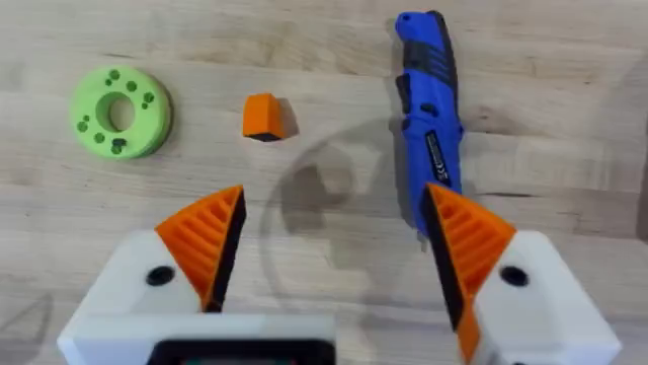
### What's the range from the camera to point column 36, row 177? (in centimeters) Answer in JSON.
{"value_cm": 37.1}

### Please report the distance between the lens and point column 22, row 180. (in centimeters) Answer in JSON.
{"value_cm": 37.2}

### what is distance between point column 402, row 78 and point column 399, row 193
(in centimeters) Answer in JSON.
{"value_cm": 11.0}

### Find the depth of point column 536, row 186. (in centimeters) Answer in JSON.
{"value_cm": 36.5}

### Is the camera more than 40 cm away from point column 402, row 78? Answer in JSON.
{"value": false}

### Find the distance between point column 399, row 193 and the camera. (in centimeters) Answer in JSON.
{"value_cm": 36.7}

